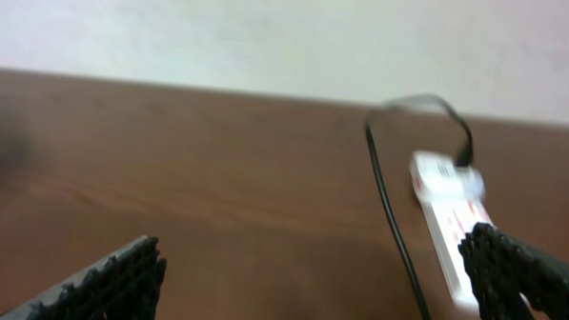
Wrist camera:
**Question:** The white adapter at (448, 186) - right of the hand or not?
**Answer:** yes

**Question:** How far should I advance the hand so its fingertips are level with the white adapter at (448, 186)? Answer in m. Just the number.
**Answer:** 0.210

